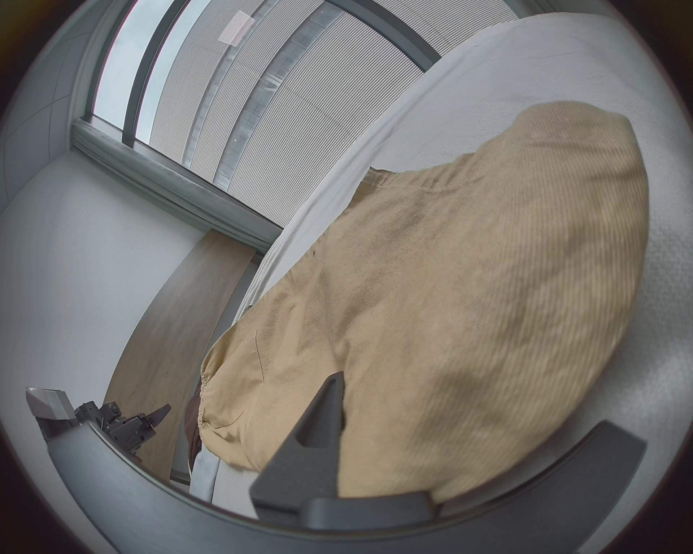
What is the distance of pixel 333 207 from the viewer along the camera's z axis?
318mm

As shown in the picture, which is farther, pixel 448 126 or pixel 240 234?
pixel 240 234

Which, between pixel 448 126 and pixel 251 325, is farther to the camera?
pixel 251 325

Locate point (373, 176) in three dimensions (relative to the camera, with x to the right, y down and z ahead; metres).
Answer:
(0.032, -0.117, 0.198)

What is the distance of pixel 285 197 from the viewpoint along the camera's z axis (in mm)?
1143

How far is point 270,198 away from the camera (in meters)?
1.153

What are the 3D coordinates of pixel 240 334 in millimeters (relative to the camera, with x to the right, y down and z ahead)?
(-169, 91, 271)

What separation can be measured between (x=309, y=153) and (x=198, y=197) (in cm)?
77.3

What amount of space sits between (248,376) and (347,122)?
1.144 meters

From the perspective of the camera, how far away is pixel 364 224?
0.135m

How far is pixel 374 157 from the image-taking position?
0.278 metres

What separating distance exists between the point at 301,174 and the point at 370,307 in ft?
3.853

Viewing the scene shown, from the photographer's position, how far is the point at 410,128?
0.213 metres

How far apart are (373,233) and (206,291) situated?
3.884 feet

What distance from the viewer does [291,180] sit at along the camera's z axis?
41.96 inches

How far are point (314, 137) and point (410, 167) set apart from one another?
1025 mm

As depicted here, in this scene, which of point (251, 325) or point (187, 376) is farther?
point (187, 376)

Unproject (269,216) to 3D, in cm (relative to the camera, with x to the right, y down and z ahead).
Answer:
(-53.8, -43.5, 124.3)

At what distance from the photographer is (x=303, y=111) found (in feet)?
2.591

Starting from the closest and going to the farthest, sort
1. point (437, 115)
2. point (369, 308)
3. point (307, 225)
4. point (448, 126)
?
point (369, 308) → point (448, 126) → point (437, 115) → point (307, 225)

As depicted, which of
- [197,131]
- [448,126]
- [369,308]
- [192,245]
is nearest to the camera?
[369,308]

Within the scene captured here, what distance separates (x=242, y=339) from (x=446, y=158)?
324mm

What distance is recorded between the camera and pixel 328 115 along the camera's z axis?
0.805 metres
